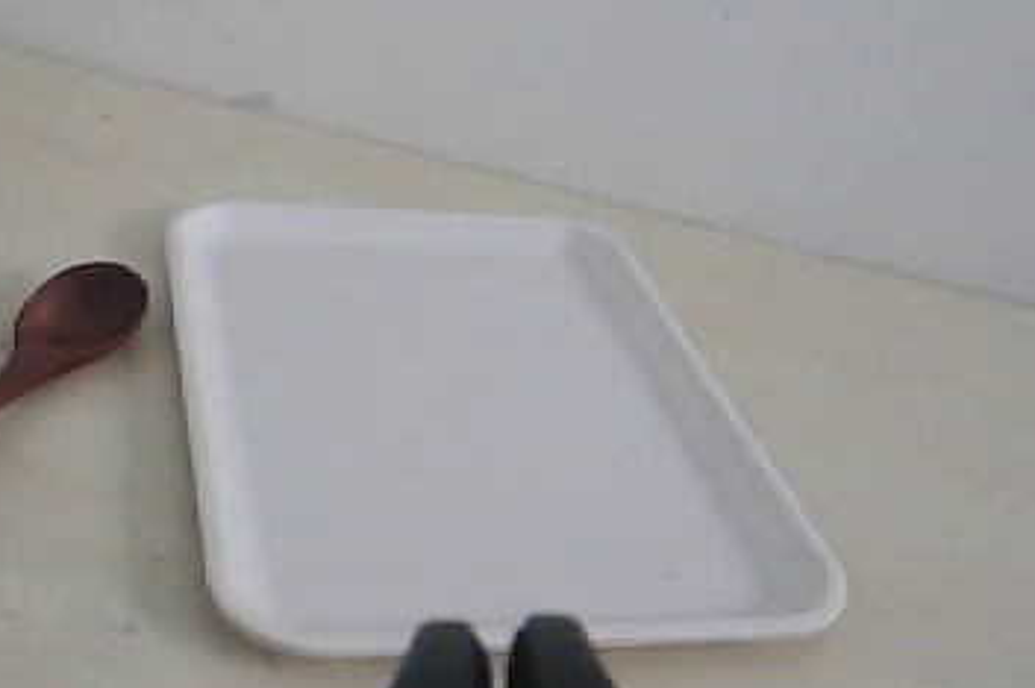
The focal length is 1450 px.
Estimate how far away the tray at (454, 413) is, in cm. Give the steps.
Real size ≈ 19.9 cm
Edge pixels: (189, 433), (733, 413)
Size in pixels = sqrt((733 - 189)^2 + (433 - 413)^2) = 544 px
Depth = focal length * real size / size in pixels = 1450 * 19.9 / 544 = 53.0 cm
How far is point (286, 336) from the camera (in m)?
0.533
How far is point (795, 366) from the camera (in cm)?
59.5
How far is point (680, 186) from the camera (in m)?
0.692
